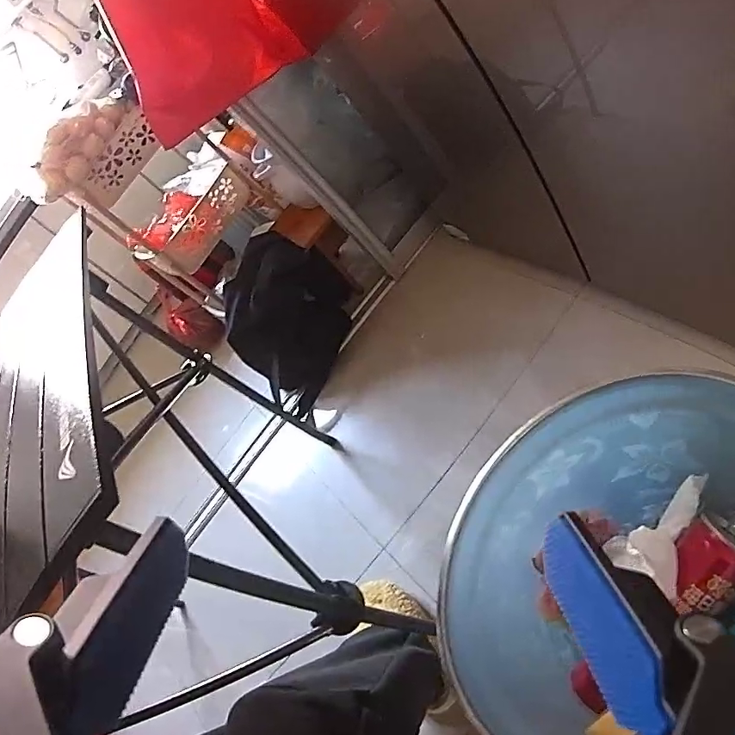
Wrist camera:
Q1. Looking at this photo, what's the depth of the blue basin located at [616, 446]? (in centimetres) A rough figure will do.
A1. The depth is 33 centimetres.

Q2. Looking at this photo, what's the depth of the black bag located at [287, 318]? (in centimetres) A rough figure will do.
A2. The depth is 121 centimetres.

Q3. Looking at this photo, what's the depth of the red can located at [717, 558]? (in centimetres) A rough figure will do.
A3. The depth is 26 centimetres.

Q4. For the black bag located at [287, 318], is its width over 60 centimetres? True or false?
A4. false

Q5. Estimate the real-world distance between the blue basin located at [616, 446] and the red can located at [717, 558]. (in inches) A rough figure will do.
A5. Around 4 inches.

